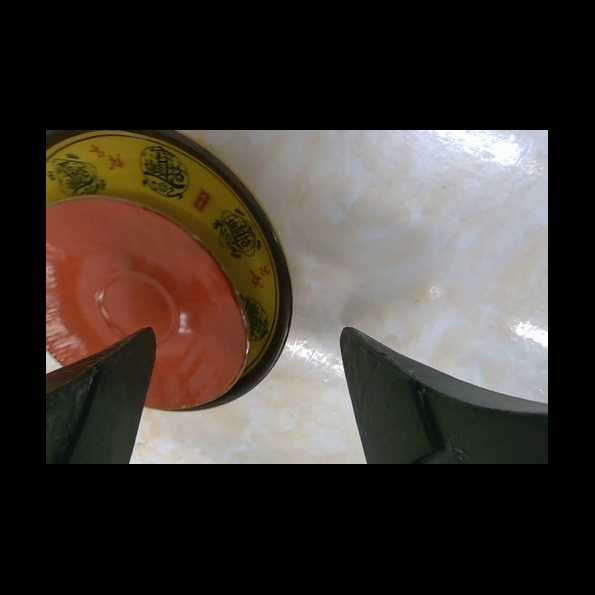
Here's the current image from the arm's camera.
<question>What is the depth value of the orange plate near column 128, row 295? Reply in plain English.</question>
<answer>Roughly 0.154 meters.</answer>
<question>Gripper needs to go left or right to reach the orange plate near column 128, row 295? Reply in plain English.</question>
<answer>Easy: left.</answer>
